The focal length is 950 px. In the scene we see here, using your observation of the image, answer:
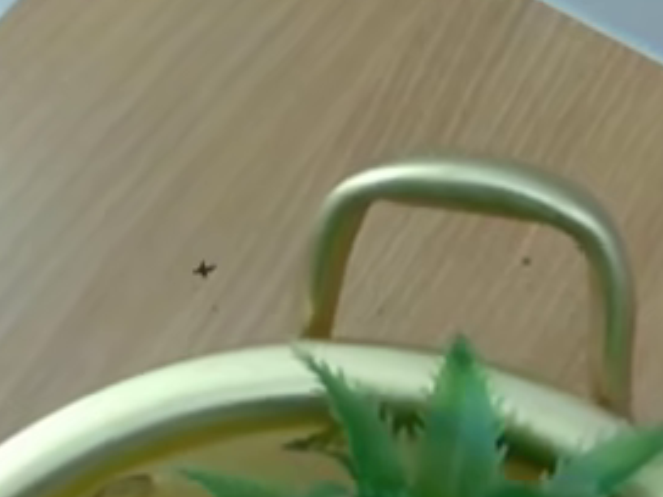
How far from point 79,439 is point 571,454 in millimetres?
76

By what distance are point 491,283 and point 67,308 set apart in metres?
0.105

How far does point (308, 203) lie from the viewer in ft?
0.814

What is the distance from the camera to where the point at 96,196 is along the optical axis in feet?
0.846

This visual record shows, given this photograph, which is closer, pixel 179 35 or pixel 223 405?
pixel 223 405

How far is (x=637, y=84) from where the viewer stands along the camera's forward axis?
0.826ft

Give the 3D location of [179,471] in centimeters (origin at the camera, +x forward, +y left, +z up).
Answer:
(15.6, 2.5, -3.7)

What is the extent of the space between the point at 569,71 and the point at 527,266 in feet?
0.196

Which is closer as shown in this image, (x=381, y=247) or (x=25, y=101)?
(x=381, y=247)

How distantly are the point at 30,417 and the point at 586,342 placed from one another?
0.134 metres

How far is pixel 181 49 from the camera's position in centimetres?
27.6

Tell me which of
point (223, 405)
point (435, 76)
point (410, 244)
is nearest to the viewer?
point (223, 405)

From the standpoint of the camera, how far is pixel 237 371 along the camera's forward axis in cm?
14.9

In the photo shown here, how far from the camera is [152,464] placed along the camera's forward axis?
154mm

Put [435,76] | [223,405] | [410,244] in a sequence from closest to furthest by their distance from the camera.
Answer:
1. [223,405]
2. [410,244]
3. [435,76]

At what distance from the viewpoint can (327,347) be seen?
0.150 meters

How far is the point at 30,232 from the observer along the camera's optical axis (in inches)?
10.04

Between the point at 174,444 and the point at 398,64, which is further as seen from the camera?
the point at 398,64

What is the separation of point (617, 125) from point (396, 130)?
58 millimetres

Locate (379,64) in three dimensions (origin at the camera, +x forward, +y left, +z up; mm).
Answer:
(266, -14, 49)

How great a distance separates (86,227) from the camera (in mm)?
253

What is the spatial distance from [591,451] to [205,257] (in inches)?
5.29

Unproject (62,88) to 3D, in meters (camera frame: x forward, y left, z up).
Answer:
(0.276, 0.073, 0.043)
